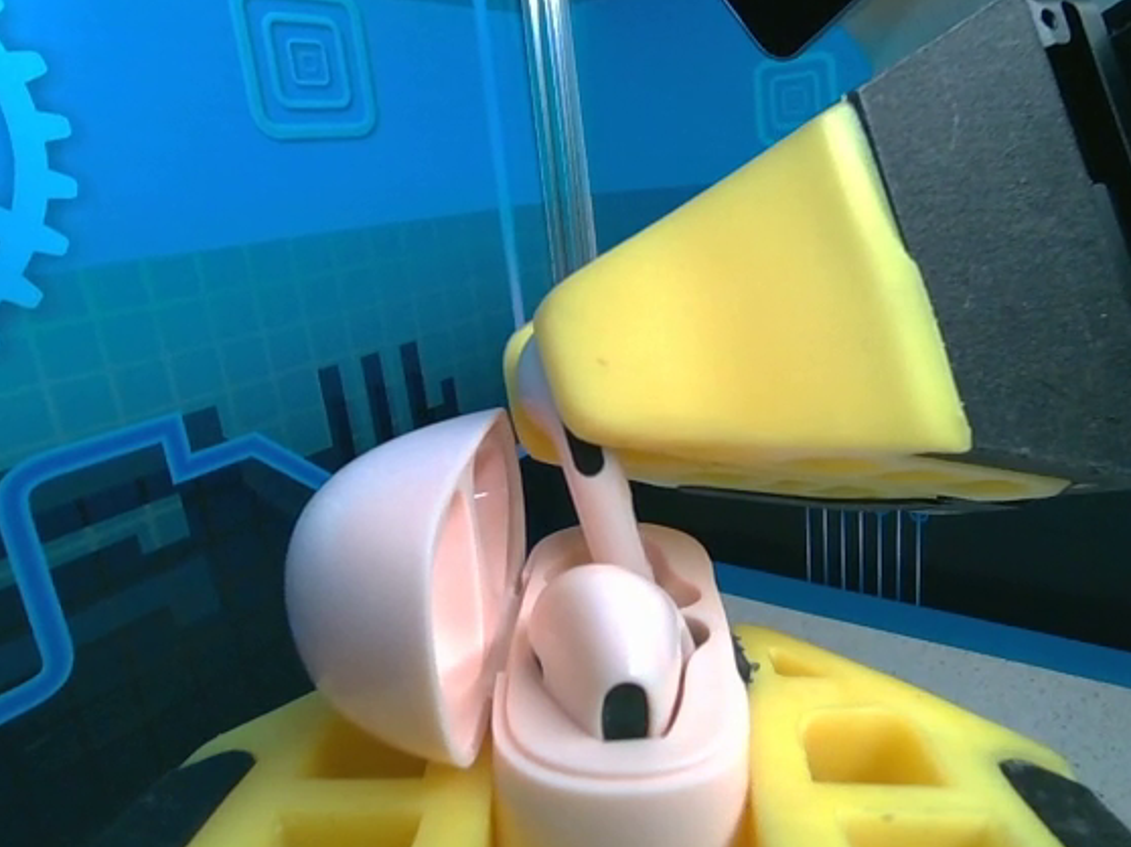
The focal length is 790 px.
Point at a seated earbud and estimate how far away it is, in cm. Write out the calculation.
Location: (609, 635)
Edge pixels: (583, 727), (629, 572)
Apparent size = √((629 − 583)² + (727 − 572)²) = 162 px
Actual size ≈ 1.2 cm
Distance from the camera = focal length × actual size / apparent size = 790 × 1.2 / 162 = 5.9 cm
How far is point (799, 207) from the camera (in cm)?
7.2
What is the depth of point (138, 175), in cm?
52.6
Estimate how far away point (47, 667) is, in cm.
49.7
